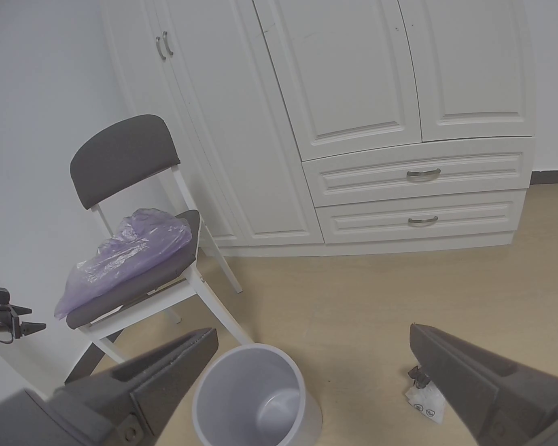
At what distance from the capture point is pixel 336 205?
2.470 ft

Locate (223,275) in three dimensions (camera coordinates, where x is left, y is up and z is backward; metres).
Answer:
(0.292, -0.271, -1.084)

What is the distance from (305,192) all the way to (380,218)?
0.973 ft

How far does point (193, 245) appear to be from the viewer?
460 mm

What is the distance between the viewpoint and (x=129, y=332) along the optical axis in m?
0.911

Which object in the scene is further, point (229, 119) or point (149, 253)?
point (229, 119)

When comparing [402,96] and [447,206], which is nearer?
[402,96]

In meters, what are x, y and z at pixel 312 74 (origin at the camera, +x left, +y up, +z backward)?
(-0.086, 0.442, -0.539)

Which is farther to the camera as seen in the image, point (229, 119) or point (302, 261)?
point (302, 261)

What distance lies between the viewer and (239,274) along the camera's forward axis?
104.0 cm

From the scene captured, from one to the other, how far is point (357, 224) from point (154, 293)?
0.690 m

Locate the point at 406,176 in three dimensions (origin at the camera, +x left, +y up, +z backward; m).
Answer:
(-0.404, 0.152, -0.585)

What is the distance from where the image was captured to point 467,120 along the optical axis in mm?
420

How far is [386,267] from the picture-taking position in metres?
0.743

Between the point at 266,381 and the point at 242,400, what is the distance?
0.257 feet

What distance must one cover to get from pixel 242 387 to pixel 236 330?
0.473 feet

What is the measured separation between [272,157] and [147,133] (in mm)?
432

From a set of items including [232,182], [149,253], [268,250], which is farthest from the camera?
[268,250]

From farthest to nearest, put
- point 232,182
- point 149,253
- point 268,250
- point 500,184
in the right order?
1. point 268,250
2. point 232,182
3. point 500,184
4. point 149,253

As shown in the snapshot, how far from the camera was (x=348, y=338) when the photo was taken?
0.563 m

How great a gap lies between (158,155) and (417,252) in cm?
101.9

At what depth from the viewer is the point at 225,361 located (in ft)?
1.307

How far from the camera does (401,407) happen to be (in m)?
0.340
